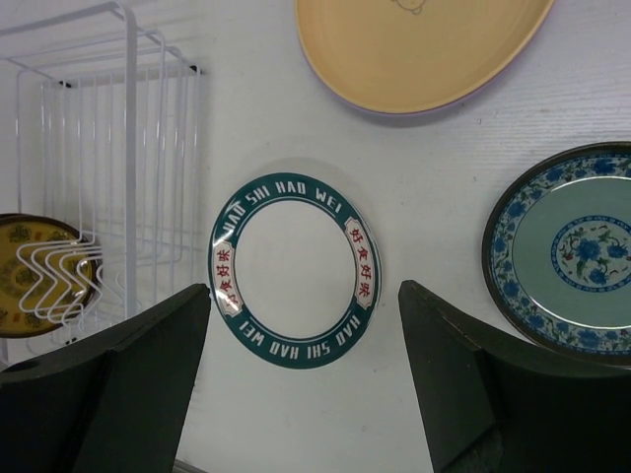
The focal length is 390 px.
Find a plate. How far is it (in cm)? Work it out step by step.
Position in the image: (392, 56)
Edge pixels: (306, 56), (515, 56)
Apparent size = 515 - 306 = 209 px
Real size ~ 15.8 cm
Distance = focal length * real size / apparent size = 390 * 15.8 / 209 = 29.5 cm
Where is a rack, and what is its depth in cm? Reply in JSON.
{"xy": [108, 101], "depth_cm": 48.3}
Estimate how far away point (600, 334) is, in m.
0.267
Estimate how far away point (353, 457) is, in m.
0.373
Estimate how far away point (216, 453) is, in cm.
45.4
